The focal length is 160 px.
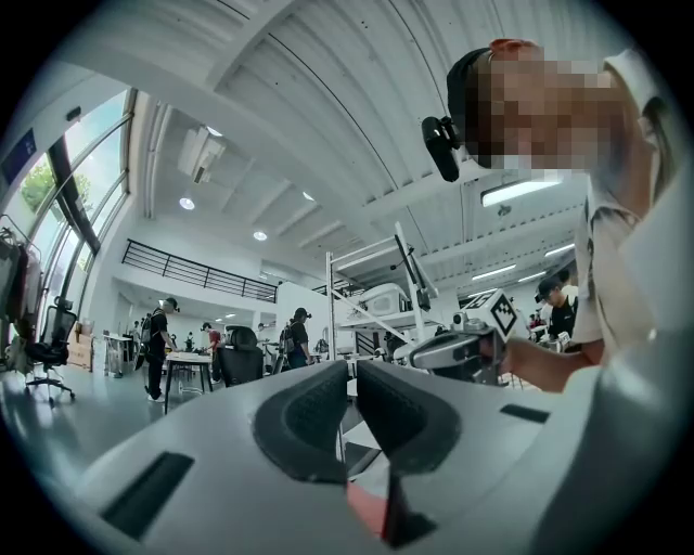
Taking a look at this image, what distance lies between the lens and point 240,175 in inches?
150.99

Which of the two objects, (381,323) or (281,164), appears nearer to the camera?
(381,323)

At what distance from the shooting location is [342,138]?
1.189 meters

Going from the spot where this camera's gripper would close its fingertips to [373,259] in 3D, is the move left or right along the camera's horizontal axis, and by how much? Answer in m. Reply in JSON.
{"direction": "right", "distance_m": 0.170}

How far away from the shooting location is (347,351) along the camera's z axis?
2.607 meters

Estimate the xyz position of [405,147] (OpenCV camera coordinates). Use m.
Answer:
(0.543, -1.240, 1.280)

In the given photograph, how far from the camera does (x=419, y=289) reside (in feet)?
2.693

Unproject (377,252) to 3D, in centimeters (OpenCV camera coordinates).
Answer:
(20.1, -17.0, 109.6)

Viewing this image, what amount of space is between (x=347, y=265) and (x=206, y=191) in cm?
635.5

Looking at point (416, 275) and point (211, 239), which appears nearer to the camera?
point (416, 275)

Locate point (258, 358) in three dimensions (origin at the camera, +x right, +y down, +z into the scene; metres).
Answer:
(-0.650, 0.592, 1.023)

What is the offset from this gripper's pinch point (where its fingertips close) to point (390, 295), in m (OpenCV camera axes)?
(0.284, 0.075, 0.987)

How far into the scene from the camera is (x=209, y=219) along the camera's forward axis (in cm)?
518.3

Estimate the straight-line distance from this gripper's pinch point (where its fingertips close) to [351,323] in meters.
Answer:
0.980

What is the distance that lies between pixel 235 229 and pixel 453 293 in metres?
8.925

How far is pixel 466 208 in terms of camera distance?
6.541 ft

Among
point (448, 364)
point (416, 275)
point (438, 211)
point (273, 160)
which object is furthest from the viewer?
point (438, 211)

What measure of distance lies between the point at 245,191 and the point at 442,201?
219.83 inches

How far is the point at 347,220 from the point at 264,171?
3.918 meters

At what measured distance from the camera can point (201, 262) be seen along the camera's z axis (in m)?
4.846

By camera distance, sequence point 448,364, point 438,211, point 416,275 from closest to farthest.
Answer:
point 448,364 < point 416,275 < point 438,211

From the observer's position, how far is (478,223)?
7.562ft

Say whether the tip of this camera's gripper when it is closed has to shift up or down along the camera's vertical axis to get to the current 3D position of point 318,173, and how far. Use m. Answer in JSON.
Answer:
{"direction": "up", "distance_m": 0.979}

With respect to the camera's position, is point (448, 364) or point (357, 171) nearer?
point (448, 364)

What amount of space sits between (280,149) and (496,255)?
15.981 feet

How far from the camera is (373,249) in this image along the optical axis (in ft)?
3.636

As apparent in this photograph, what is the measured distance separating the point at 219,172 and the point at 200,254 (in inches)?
122.00
